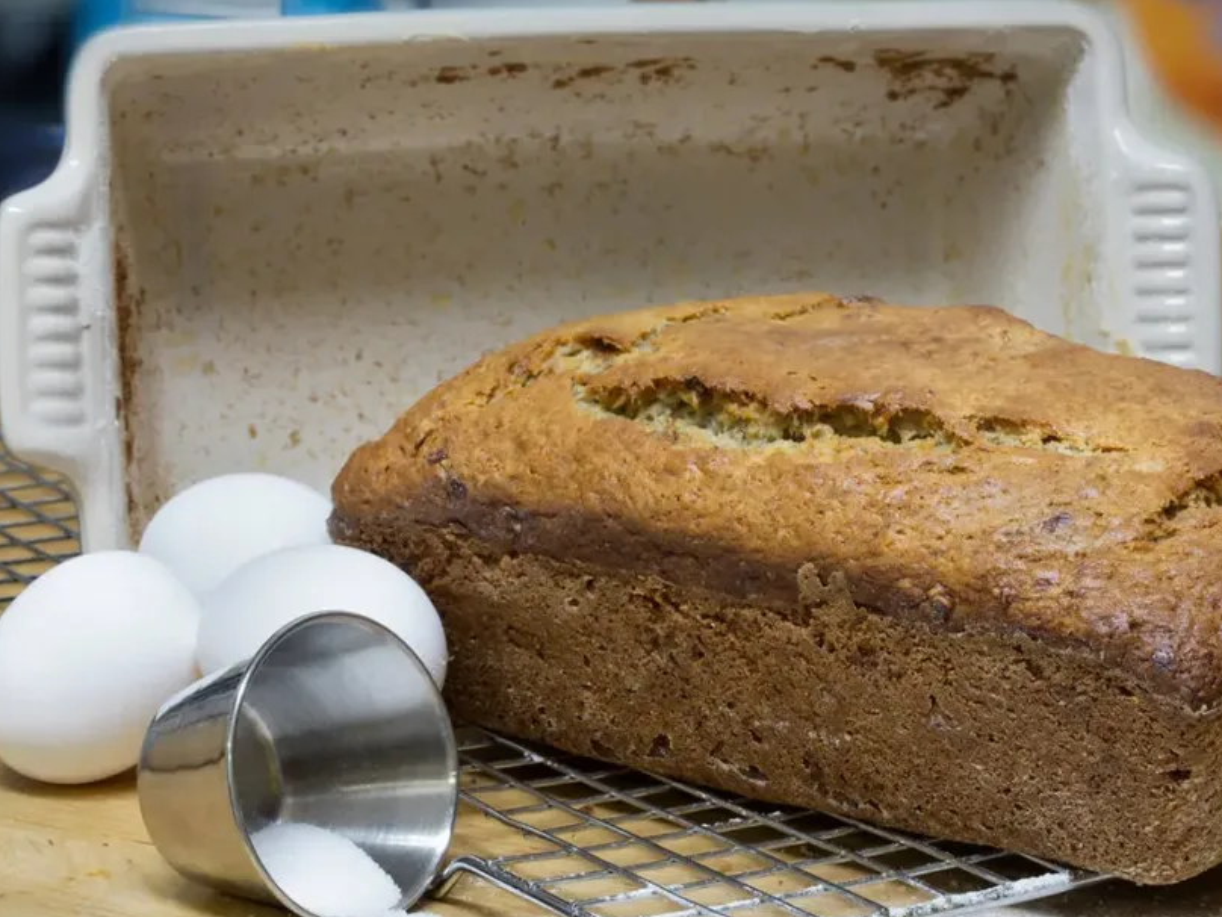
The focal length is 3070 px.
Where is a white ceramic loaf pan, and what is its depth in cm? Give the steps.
Pixel: (551, 212)
Endpoints: (3, 277), (1183, 158)
Apparent size = sqrt((1183 - 3)**2 + (277 - 158)**2) = 1186 px
Real size ~ 30.2 cm
Distance = focal length * real size / apparent size = 3070 * 30.2 / 1186 = 78.2 cm
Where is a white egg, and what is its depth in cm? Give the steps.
Pixel: (315, 590)
Endpoints: (203, 607), (433, 604)
Apparent size = sqrt((433 - 203)**2 + (607 - 604)**2) = 230 px
Real size ~ 4.7 cm
Distance = focal length * real size / apparent size = 3070 * 4.7 / 230 = 62.7 cm
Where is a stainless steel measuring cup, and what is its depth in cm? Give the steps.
Pixel: (306, 761)
Endpoints: (138, 796), (451, 731)
Apparent size = sqrt((451 - 138)**2 + (796 - 731)**2) = 320 px
Real size ~ 6.2 cm
Distance = focal length * real size / apparent size = 3070 * 6.2 / 320 = 59.5 cm
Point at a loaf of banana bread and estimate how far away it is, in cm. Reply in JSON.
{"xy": [912, 574], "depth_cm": 58.4}
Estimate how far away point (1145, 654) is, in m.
0.556
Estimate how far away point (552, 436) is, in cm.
64.7
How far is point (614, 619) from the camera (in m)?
0.635
